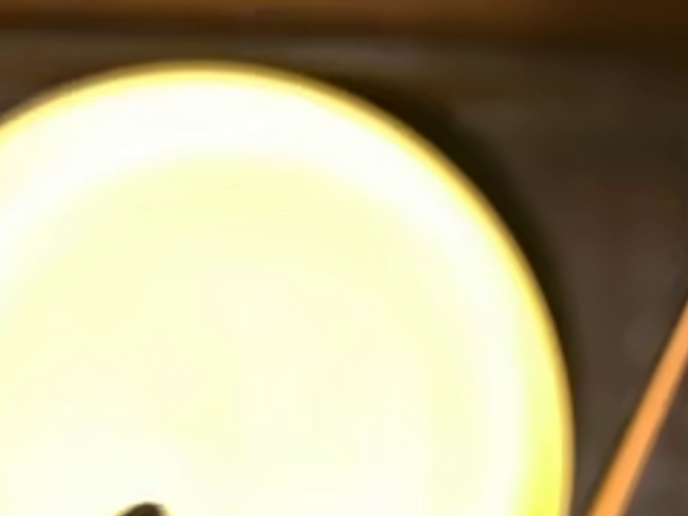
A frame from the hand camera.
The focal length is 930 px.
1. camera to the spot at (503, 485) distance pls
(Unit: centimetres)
23.2 cm.
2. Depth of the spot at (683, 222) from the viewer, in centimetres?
23.4 cm.
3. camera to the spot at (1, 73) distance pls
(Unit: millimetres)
270 mm.
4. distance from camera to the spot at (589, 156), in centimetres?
24.0 cm.
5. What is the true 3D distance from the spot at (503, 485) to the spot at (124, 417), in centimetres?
10.1 cm.
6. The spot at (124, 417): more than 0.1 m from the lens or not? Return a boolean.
True
